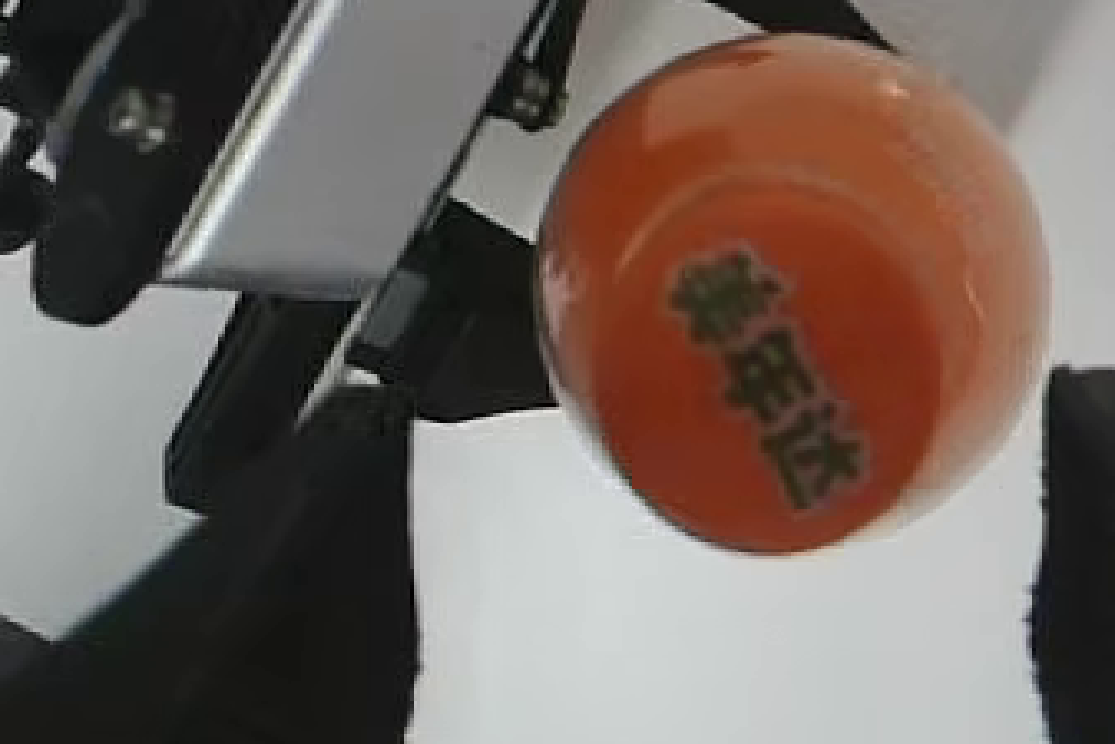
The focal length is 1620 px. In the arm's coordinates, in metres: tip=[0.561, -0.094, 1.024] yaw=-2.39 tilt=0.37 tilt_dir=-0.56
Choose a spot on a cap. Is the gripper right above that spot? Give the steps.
Cap: at (795, 292)
Going straight down, the gripper lands at: (732, 496)
Error right in the image ≈ 0.004 m
Error up in the image ≈ 0.015 m
Image right, in the arm's axes = (cos(yaw), sin(yaw)) = (cos(-2.39), sin(-2.39)) = (-0.731, -0.683)
Image up, in the arm's axes = (-sin(yaw), cos(yaw)) = (0.683, -0.731)
Move = error right × image right + error up × image up = 0.004 × (-0.731, -0.683) + 0.015 × (0.683, -0.731) = (0.007, -0.014) m
Target = tip + move = (0.561, -0.094) + (0.007, -0.014) = (0.568, -0.108) m
Distance to move = √(0.007² + (-0.014)²) = 0.016 m
Lined up (within 0.02 m)? 0.016 < 0.02, so yes
